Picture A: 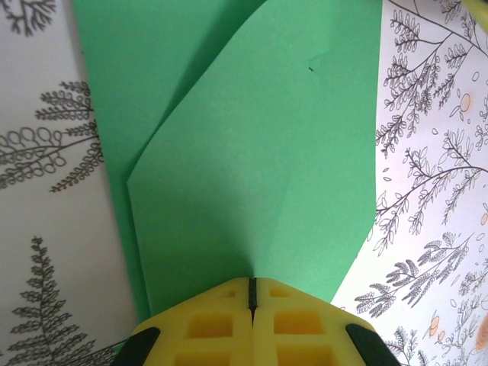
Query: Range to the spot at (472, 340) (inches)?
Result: I'd estimate 9.1 inches.
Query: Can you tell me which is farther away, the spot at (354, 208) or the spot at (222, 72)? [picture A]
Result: Farther: the spot at (354, 208)
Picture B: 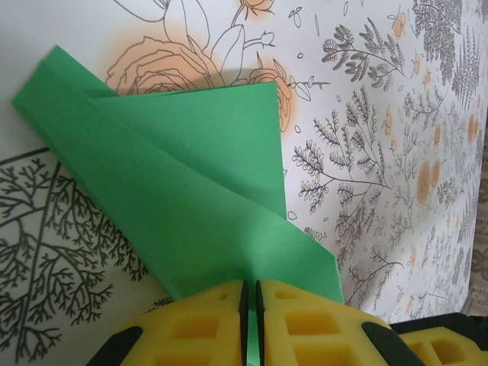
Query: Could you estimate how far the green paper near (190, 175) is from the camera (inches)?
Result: Roughly 3.1 inches.
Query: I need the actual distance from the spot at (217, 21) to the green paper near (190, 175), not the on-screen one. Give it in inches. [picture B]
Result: About 2.0 inches, straight-line.
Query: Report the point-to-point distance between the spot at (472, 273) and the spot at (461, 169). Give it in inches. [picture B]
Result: The distance is about 12.0 inches.
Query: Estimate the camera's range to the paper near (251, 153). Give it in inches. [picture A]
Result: Depth: 3.3 inches.
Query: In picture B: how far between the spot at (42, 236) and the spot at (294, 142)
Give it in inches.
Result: Estimated: 3.7 inches.
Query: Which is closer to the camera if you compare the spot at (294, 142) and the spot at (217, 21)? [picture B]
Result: The spot at (217, 21) is in front.
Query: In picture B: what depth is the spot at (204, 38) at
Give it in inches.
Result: It's about 3.5 inches away.
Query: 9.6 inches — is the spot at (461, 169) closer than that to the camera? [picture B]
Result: Nope.
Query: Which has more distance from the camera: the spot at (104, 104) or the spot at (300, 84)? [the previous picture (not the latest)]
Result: The spot at (300, 84).
